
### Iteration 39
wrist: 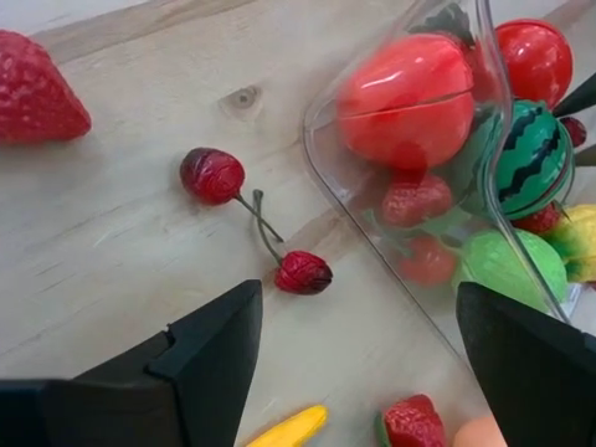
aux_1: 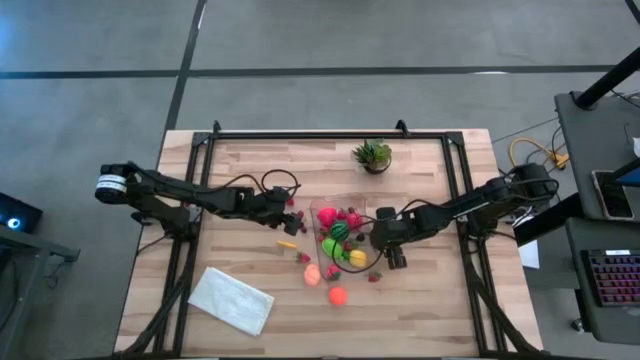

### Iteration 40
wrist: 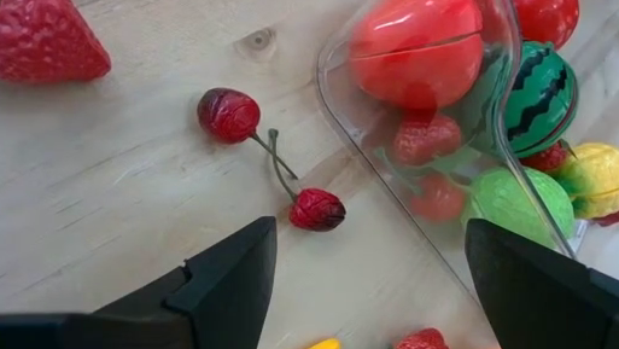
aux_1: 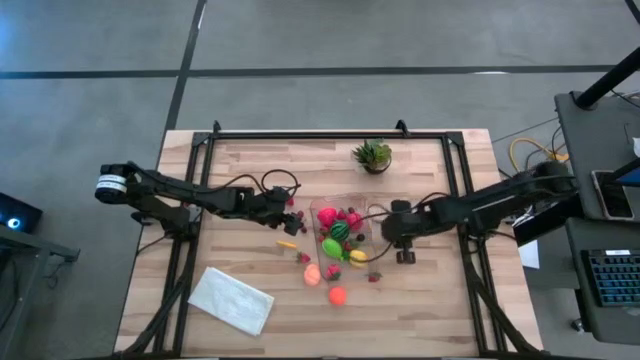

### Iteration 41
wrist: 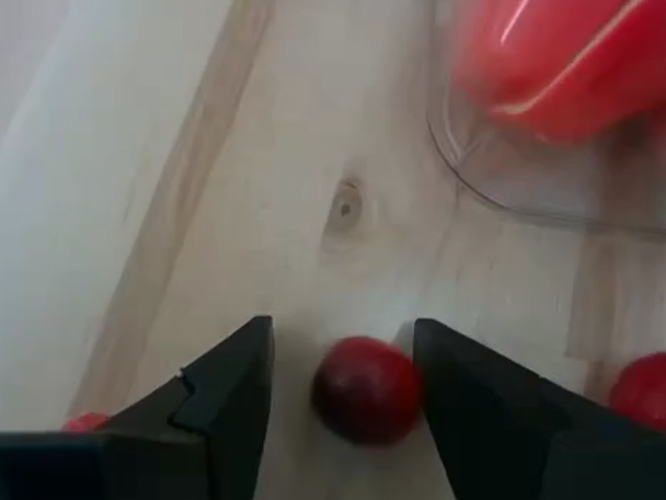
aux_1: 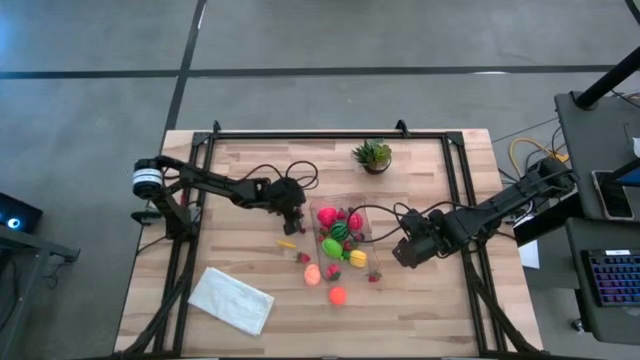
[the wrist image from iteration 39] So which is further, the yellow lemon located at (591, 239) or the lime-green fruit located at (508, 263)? the yellow lemon
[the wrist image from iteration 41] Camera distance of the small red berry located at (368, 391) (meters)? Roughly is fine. 0.10 meters
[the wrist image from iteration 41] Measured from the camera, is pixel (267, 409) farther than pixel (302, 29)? no
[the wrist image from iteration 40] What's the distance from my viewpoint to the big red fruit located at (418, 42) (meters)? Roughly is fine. 0.15 meters
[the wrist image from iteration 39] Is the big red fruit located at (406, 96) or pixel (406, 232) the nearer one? the big red fruit located at (406, 96)
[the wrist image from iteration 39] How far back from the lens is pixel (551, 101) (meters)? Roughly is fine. 0.21 meters
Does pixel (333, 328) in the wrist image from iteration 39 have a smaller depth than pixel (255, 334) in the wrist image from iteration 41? no
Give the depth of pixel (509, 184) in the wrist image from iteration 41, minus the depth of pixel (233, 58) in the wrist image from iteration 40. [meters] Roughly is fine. -0.04 meters
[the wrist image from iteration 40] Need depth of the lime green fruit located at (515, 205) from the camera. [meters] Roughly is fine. 0.18 meters
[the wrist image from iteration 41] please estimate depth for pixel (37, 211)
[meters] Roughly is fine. 0.11 meters
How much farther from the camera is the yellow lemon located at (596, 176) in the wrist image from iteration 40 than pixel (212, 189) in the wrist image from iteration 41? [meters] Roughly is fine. 0.11 meters
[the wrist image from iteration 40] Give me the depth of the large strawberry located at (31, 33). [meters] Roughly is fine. 0.11 meters
